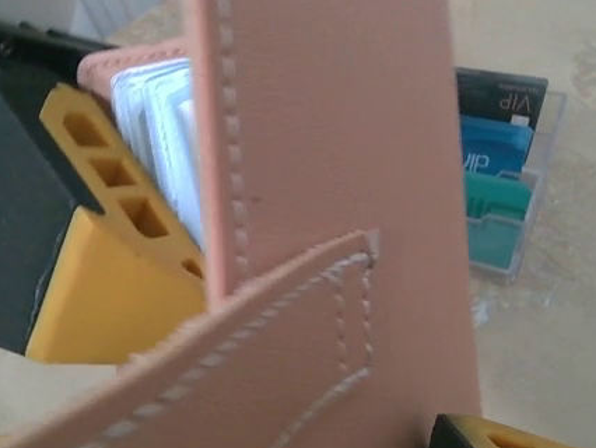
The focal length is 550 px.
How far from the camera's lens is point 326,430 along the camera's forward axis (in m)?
0.077

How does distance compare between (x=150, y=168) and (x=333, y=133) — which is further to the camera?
(x=150, y=168)

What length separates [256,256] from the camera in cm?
7.0

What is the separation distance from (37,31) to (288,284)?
0.356 feet

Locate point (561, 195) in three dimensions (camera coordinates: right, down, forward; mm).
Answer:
(190, -20, 409)

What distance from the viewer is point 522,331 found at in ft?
1.159

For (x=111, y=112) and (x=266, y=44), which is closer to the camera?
(x=266, y=44)

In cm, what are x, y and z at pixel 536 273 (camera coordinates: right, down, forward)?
(15.9, 3.3, 37.6)

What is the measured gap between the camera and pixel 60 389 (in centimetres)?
38.6

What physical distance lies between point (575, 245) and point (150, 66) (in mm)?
347

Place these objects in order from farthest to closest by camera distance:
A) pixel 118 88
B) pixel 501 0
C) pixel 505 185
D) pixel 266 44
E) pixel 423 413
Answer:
1. pixel 501 0
2. pixel 505 185
3. pixel 118 88
4. pixel 423 413
5. pixel 266 44

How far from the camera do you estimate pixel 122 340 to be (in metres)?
0.109

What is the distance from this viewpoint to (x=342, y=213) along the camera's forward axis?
8.3 cm

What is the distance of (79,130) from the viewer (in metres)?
0.117

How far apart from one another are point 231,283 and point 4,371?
0.414m

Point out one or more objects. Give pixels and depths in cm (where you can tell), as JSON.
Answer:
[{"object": "credit cards", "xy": [498, 175], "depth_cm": 37.0}, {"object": "clear tray", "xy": [497, 242]}]

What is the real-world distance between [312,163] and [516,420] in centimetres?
30.0

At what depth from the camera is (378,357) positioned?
8.7 centimetres
